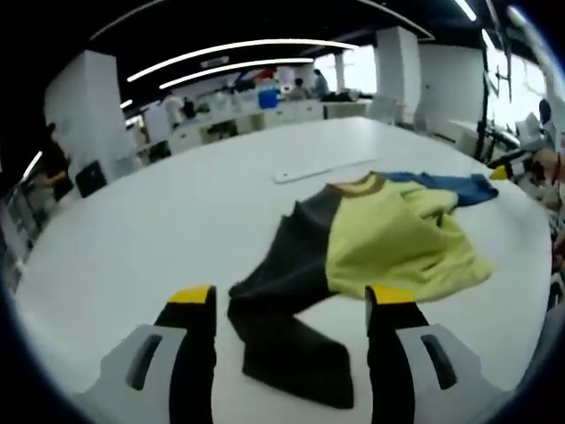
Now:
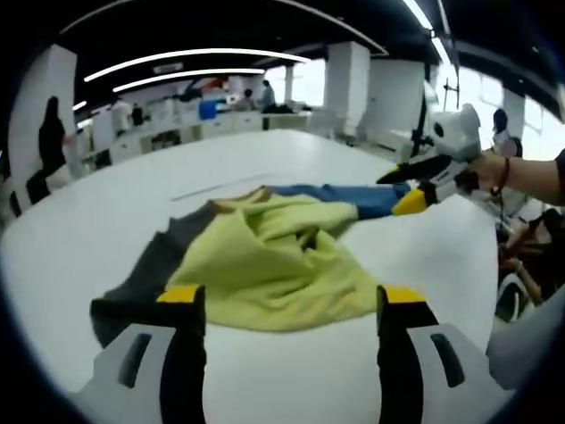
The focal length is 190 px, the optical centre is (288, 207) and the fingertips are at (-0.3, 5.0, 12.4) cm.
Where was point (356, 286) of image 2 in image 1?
[474, 258]
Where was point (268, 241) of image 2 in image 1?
[423, 219]
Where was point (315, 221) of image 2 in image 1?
[442, 204]
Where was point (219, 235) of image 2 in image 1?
[379, 214]
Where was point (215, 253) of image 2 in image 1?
[383, 232]
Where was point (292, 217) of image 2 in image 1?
[426, 200]
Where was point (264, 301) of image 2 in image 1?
[419, 273]
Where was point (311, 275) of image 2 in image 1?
[442, 251]
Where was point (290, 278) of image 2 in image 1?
[430, 254]
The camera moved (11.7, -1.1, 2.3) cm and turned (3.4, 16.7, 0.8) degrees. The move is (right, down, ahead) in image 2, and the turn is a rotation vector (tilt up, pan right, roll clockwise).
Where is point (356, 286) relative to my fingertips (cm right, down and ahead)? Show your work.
Match in image 1: (474, 258)
Lens distortion: too large to triangulate
Estimated depth: about 19.7 cm
Right of the camera: about 7.8 cm
Down from the camera: about 9.1 cm
Offset = (right, down, depth) - fingertips = (7.8, 9.1, 19.7) - (-0.3, 5.0, 12.4) = (8.1, 4.1, 7.3) cm
Between the fingers? no
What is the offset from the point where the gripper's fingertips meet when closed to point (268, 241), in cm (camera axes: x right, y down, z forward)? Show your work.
Match in image 1: (423, 219)
Lens distortion: too large to triangulate
Estimated depth: about 20.6 cm
Right of the camera = (x - centre x) * depth / focal length = (268 - 288) * 20.6 / 190 = -2.2 cm
Down from the camera = (y - centre y) * depth / focal length = (241 - 207) * 20.6 / 190 = 3.7 cm
Offset = (right, down, depth) - fingertips = (-2.2, 3.7, 20.6) - (-0.3, 5.0, 12.4) = (-1.9, -1.3, 8.2) cm
Between the fingers? no
